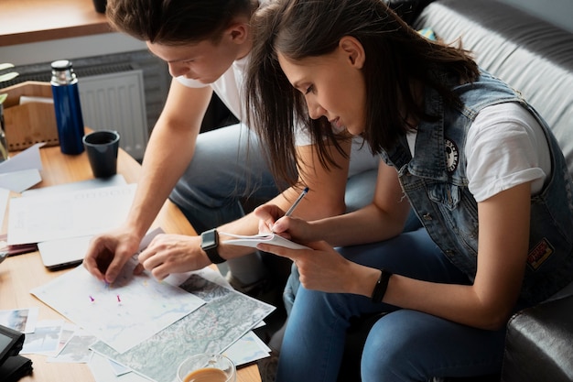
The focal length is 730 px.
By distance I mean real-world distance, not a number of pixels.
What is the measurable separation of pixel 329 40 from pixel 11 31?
61.3 inches

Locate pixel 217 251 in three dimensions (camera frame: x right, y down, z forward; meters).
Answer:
(-0.14, 0.12, 1.45)

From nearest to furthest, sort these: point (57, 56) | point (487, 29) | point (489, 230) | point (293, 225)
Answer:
point (489, 230) → point (293, 225) → point (487, 29) → point (57, 56)

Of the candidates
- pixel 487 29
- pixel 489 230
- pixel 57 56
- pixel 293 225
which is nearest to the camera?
pixel 489 230

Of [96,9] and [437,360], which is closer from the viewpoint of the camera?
[437,360]

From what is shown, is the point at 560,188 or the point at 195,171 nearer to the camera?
the point at 560,188

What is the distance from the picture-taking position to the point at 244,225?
153cm

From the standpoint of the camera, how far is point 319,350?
139cm

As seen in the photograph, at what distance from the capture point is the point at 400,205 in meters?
1.49

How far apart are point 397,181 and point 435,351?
382mm

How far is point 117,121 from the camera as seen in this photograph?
2.74m

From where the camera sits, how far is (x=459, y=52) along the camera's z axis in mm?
1271

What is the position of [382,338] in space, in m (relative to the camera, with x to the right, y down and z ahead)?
(0.17, 0.26, 1.26)

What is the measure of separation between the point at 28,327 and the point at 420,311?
26.7 inches

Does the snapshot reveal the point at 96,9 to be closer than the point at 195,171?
No

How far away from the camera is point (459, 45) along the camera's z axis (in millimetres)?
1363

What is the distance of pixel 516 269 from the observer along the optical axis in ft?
3.82

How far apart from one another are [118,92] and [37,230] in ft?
4.08

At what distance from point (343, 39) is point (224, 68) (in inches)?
16.3

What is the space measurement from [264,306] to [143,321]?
21cm

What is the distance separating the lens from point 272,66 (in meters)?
1.31

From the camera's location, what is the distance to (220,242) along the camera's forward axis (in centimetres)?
146

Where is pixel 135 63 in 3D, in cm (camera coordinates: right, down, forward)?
(-57, -48, 274)
